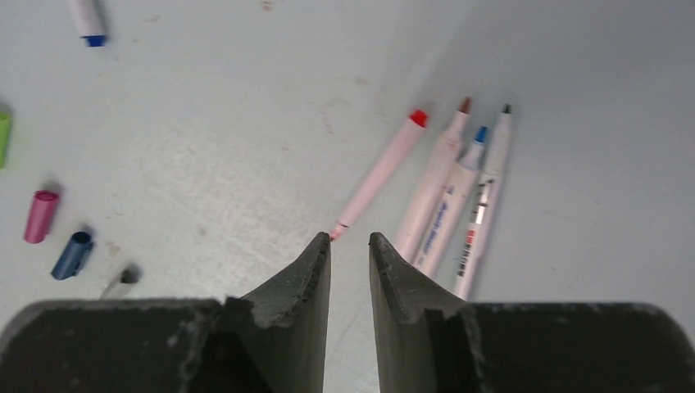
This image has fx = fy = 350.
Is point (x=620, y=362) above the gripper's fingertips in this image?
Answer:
no
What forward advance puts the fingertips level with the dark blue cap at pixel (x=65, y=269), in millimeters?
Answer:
30 millimeters
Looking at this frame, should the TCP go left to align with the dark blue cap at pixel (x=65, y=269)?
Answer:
yes
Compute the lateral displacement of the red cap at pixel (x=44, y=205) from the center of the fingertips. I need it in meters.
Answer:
left: 0.188 meters
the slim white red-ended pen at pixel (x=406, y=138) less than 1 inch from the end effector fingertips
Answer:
no
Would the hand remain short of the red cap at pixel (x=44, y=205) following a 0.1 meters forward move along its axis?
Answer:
no
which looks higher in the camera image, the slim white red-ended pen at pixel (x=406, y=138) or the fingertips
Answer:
the slim white red-ended pen at pixel (x=406, y=138)
